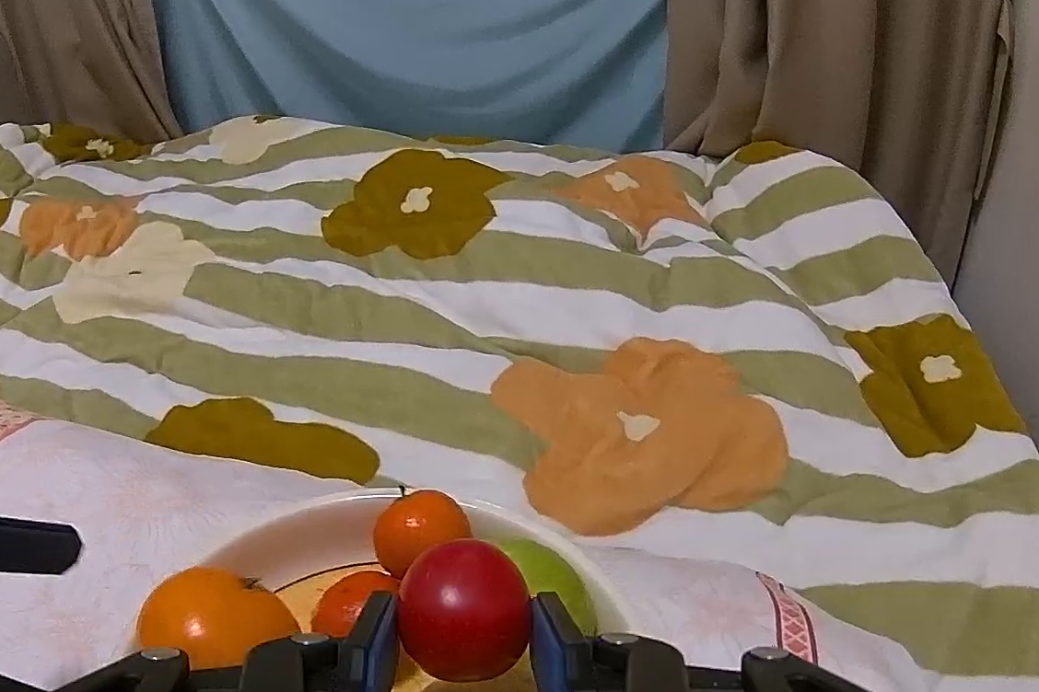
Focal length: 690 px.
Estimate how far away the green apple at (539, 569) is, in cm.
24.2
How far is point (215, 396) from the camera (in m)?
0.694
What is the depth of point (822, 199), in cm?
81.2
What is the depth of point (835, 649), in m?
0.248
